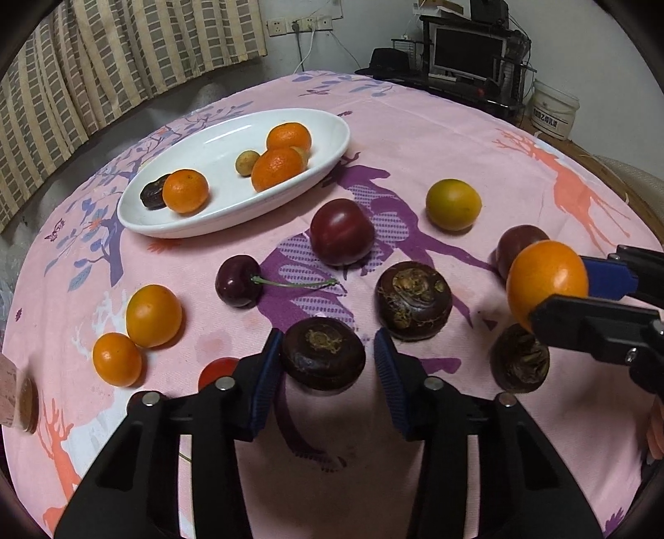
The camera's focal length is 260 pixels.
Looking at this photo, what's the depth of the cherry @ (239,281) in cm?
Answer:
13.3
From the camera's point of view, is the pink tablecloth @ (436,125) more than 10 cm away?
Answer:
Yes.
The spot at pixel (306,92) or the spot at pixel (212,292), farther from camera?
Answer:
spot at pixel (306,92)
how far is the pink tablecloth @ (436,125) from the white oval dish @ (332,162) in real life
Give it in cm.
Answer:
21.0
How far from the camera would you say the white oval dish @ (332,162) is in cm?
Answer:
17.6
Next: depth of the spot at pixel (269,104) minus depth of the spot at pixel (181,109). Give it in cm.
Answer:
-32.5
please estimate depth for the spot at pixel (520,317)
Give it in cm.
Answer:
7.2
